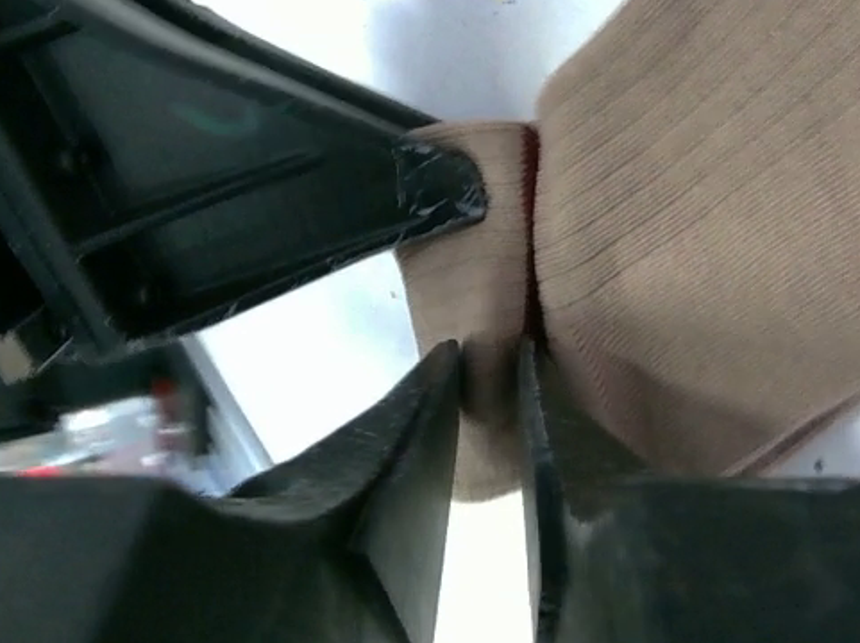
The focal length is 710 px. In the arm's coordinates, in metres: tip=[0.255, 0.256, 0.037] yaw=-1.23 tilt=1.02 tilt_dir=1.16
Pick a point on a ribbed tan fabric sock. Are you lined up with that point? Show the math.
Ribbed tan fabric sock: at (807, 165)
Spot straight below the gripper: (505, 355)
Gap right in the image ≈ 0.054 m
Gap up in the image ≈ 0.044 m
Image right, in the arm's axes = (cos(yaw), sin(yaw)) = (cos(-1.23), sin(-1.23)) = (0.334, -0.942)
Image up, in the arm's axes = (-sin(yaw), cos(yaw)) = (0.942, 0.334)
Move = gap right × image right + gap up × image up = 0.054 × (0.334, -0.942) + 0.044 × (0.942, 0.334) = (0.059, -0.036) m
Target = tip + move = (0.255, 0.256) + (0.059, -0.036) = (0.314, 0.220) m
Length of the move = √(0.059² + (-0.036)²) = 0.069 m
Lined up (within 0.02 m)? 0.069 ≥ 0.02, so no
